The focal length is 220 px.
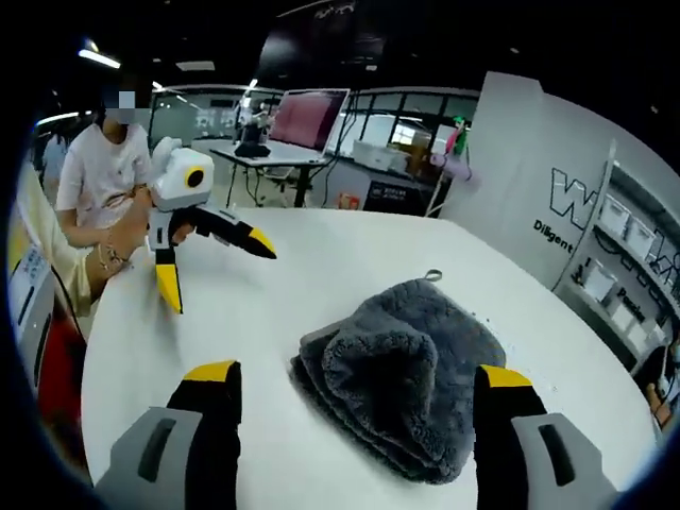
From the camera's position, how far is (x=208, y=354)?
18.5cm

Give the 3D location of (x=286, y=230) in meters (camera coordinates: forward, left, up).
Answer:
(0.468, 0.143, 0.075)

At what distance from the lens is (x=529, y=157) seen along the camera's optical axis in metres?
1.63

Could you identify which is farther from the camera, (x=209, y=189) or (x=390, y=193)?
(x=390, y=193)

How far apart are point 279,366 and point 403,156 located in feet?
8.51

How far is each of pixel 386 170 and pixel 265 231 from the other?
1.97 m

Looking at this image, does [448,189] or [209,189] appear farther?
[448,189]

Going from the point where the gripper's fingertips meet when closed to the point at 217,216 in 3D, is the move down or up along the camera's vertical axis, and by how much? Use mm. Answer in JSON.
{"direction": "up", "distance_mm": 118}

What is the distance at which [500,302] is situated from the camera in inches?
17.32

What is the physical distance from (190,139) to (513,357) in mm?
6627

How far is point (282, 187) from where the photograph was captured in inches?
117.61

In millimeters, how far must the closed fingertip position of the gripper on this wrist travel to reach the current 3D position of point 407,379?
35

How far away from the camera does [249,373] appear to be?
0.18 m

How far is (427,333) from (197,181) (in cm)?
29.6

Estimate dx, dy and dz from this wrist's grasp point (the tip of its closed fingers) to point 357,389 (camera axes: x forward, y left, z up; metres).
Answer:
(0.021, 0.008, -0.037)

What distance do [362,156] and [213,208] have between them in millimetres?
2204

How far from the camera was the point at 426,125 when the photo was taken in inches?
125.31

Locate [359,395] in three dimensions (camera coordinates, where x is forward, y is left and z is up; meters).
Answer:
(0.147, -0.005, -0.098)

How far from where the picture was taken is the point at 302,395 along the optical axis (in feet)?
0.60

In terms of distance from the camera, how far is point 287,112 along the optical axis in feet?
2.20

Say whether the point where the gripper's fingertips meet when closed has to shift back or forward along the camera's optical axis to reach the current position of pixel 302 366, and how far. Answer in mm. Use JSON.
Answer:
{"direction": "forward", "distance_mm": 85}

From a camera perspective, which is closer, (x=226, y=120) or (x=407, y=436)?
(x=407, y=436)

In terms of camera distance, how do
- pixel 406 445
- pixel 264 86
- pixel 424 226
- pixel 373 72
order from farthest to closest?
pixel 264 86 > pixel 373 72 > pixel 424 226 > pixel 406 445

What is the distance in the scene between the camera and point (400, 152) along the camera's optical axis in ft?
7.34

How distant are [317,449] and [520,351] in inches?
14.63

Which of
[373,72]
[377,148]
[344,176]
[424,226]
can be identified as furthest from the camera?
[373,72]

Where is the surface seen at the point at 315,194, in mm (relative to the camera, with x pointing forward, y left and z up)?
(2900, 506, 940)
